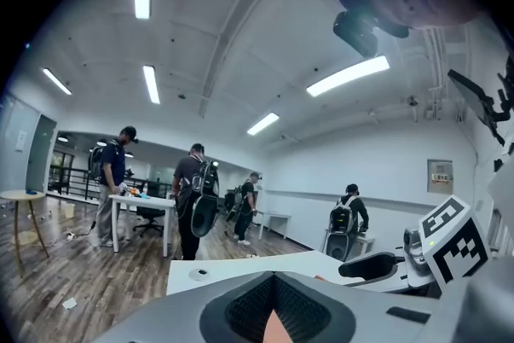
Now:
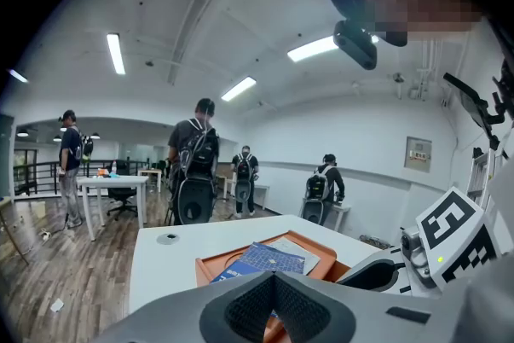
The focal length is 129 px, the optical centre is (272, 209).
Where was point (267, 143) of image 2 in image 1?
[290, 174]
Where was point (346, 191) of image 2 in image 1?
[370, 221]
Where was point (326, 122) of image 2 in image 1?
[346, 152]
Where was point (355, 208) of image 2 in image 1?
[379, 239]
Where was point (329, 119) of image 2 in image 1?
[349, 149]
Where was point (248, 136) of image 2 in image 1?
[272, 167]
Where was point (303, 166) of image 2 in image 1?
[323, 196]
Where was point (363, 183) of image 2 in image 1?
[387, 211]
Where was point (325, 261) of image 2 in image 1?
hidden
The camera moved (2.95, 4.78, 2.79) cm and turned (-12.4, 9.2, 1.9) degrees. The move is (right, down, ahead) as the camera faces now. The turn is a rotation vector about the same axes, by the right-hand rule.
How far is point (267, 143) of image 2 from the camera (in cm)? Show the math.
Match in image 1: (290, 174)
Lens distortion: small
Without the rotation = (290, 174) rotated by (12.4, -9.2, -1.9) degrees = (268, 142)
Shift in x = 268 − 267 = 1 px, too small to triangulate
Depth ≈ 357.5 cm
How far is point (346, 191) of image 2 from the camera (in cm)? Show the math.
Match in image 1: (370, 221)
Lens distortion: too large to triangulate
Depth ≈ 230.0 cm
